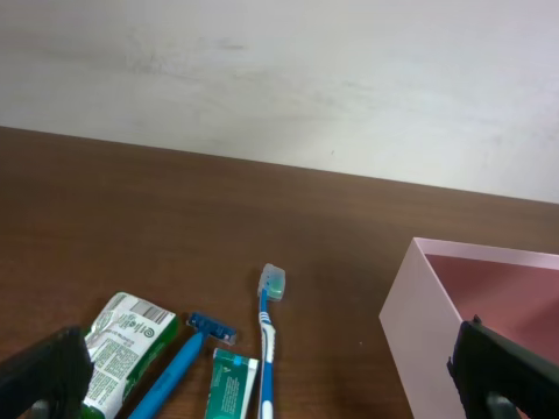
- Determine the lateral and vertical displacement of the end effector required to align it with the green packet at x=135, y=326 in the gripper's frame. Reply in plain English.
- Move the gripper 96 millimetres left and 116 millimetres down.
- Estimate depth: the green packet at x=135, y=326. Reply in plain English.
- About 262 millimetres from the camera.
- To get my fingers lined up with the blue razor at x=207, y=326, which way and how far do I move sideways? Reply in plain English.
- 53 millimetres left, more or less.
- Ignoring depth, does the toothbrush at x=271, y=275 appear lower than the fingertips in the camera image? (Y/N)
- N.
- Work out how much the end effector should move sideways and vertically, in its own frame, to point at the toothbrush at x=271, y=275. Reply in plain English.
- The sideways and vertical offset from the gripper's axis to the toothbrush at x=271, y=275 is 3 millimetres left and 142 millimetres down.
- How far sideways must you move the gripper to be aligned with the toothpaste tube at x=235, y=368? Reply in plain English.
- 28 millimetres left.
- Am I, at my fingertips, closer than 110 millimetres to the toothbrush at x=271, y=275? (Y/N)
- N
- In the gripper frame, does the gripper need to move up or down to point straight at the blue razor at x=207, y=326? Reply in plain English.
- For pointing at the blue razor at x=207, y=326, the required vertical shift in the tool frame is down.
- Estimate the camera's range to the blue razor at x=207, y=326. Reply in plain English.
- Depth: 300 millimetres.
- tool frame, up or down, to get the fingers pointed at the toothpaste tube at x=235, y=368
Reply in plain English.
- Shift down.
